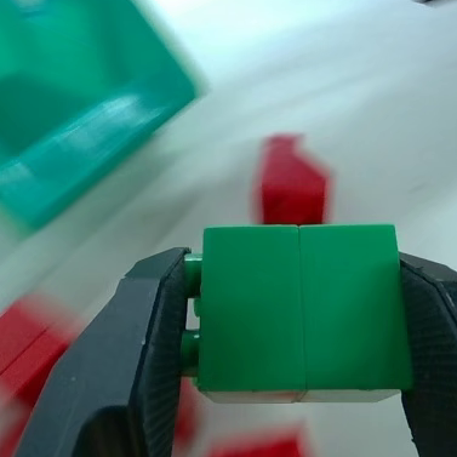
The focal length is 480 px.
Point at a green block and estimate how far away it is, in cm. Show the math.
Position in the image: (301, 307)
Opposite edges: (195, 315), (404, 312)
Size in pixels = √((404 − 195)² + (315 − 312)²) = 209 px
Real size ≈ 3.9 cm
Distance from the camera = focal length × real size / size in pixels = 480 × 3.9 / 209 = 9.0 cm
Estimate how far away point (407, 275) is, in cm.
8.8
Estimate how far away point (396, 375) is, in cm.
8.5
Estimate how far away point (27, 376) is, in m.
0.142
